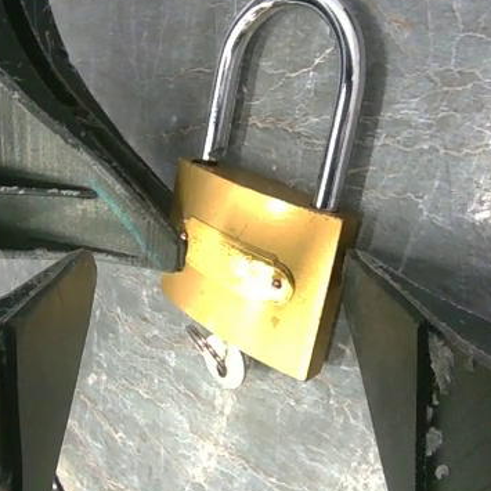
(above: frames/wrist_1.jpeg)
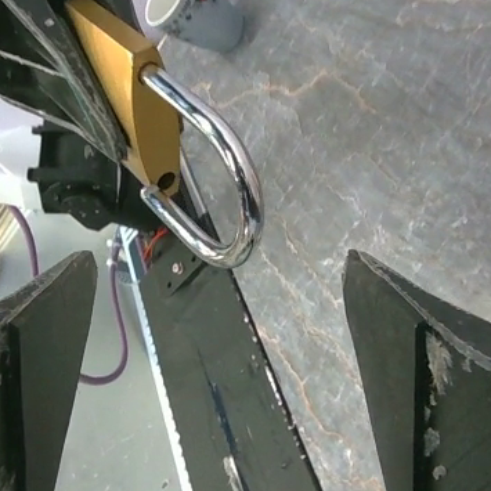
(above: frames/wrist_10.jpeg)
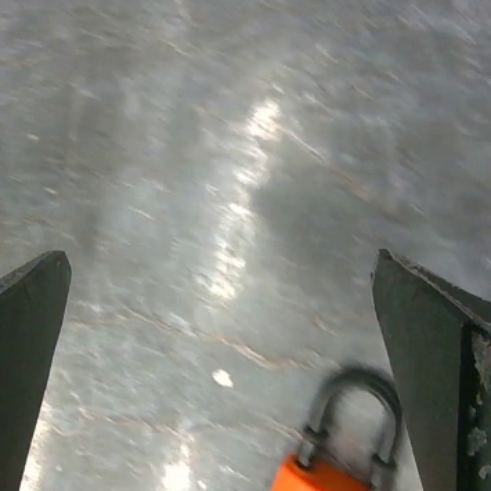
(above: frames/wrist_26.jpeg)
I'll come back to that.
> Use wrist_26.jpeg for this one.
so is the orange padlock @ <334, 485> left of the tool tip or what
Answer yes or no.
No.
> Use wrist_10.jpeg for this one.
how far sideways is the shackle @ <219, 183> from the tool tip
Left by 0.004 meters.
